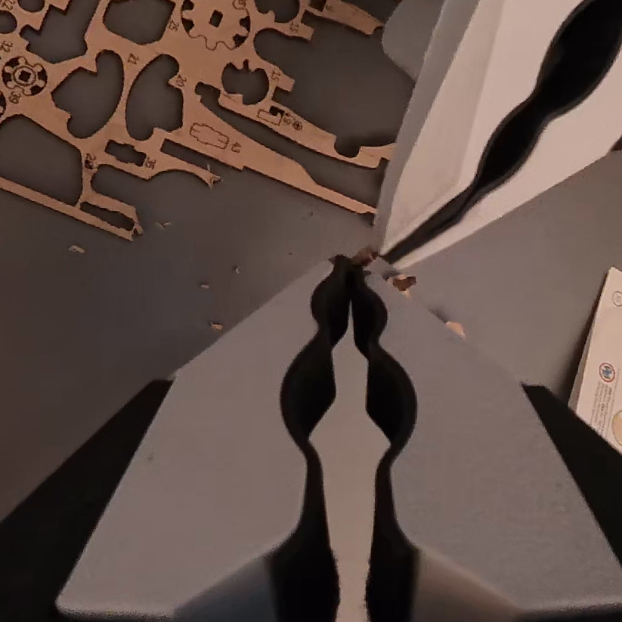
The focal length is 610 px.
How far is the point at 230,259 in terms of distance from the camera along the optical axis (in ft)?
0.70

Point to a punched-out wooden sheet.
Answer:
(105, 1)

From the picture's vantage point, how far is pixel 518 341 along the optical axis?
236 mm

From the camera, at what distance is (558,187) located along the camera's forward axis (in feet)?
0.81

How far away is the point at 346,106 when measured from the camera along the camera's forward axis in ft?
0.75

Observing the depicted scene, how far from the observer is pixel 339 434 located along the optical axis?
217 millimetres

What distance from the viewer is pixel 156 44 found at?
8.30 inches

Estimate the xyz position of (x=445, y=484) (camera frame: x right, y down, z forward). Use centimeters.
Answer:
(1.8, 2.2, 7.7)

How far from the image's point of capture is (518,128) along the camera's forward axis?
0.482ft

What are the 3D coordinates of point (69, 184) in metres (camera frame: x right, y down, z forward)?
(-0.077, -0.041, 0.204)

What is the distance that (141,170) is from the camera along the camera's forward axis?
206mm

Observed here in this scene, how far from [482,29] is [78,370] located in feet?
0.50
